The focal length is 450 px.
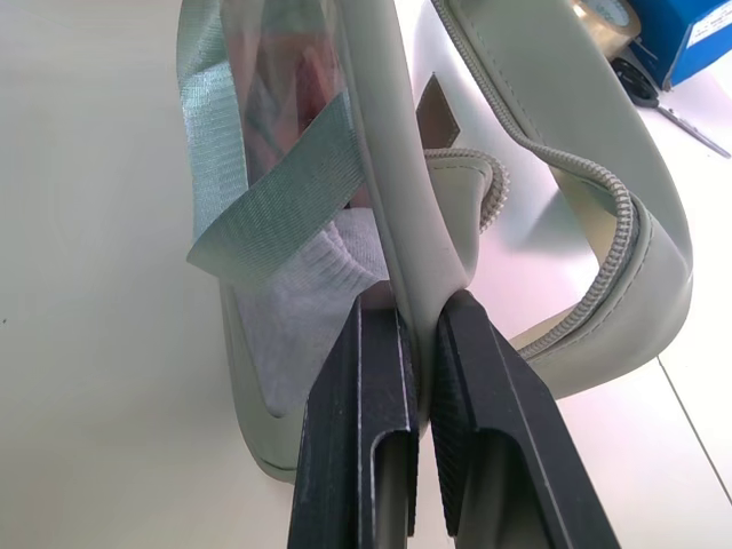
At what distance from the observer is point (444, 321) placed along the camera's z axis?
7.4cm

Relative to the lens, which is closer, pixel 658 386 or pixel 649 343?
pixel 649 343

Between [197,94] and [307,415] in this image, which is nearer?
[307,415]

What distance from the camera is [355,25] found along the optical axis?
0.077m

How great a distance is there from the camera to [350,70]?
0.077 meters

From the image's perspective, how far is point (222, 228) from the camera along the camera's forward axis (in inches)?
5.02

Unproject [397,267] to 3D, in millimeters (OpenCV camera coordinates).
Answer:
(6, -1, 76)

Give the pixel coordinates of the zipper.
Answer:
[618,228]

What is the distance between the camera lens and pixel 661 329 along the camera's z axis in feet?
0.356

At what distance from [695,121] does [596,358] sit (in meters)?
0.517

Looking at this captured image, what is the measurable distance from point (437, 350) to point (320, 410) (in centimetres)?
2.2

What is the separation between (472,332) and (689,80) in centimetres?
61.1

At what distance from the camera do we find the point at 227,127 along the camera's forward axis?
16.0cm

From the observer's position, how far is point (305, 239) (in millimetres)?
121

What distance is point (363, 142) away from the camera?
0.254ft

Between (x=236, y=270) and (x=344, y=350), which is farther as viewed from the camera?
(x=236, y=270)

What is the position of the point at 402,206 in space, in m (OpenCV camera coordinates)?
(0.007, -0.011, 0.076)

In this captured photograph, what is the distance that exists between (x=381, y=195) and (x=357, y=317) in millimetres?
21
